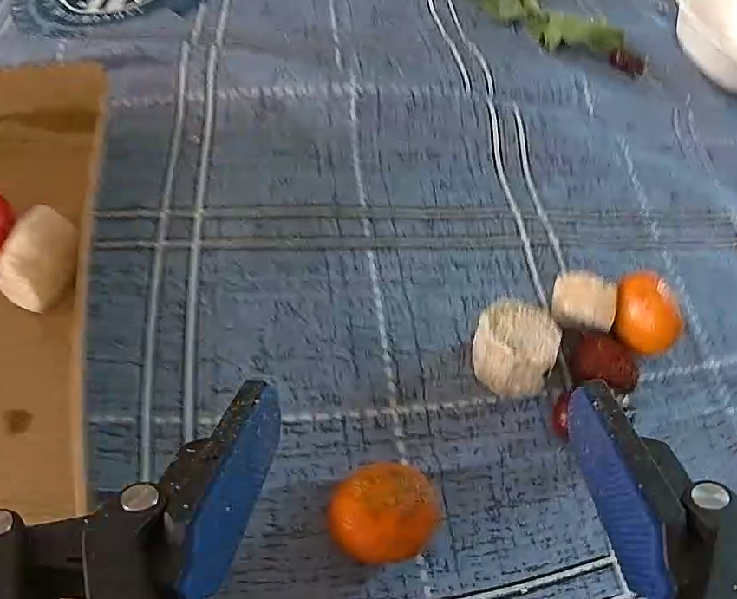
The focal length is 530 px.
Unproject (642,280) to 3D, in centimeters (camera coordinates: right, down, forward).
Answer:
(11.1, -0.6, 19.7)

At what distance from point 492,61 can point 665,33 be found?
231mm

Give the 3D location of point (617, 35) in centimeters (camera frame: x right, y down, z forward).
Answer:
(19.2, -20.4, 34.5)

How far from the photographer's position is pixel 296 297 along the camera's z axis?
0.655 ft

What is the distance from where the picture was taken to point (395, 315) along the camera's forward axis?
0.665 ft

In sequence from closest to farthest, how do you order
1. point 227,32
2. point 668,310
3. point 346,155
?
point 668,310, point 346,155, point 227,32

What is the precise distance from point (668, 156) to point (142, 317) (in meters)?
0.306

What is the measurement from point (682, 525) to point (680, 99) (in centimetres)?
37.0

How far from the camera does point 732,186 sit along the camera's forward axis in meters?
0.286

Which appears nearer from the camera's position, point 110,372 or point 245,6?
point 110,372

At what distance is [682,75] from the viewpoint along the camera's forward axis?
1.149ft

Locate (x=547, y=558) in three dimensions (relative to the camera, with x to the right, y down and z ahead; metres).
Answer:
(0.059, 0.091, 0.161)

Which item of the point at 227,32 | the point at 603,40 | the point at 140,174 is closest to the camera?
the point at 140,174

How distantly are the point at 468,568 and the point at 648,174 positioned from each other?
0.238 metres

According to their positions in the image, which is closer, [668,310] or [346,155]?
[668,310]

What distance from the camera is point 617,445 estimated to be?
84mm

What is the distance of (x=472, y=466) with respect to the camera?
17.5 centimetres

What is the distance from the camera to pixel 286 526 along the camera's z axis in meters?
0.156

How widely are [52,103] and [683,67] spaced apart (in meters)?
0.451

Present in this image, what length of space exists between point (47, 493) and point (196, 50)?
0.686 ft

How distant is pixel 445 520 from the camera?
165mm

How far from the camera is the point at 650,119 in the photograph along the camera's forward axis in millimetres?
306

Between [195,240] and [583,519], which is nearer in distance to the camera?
[583,519]
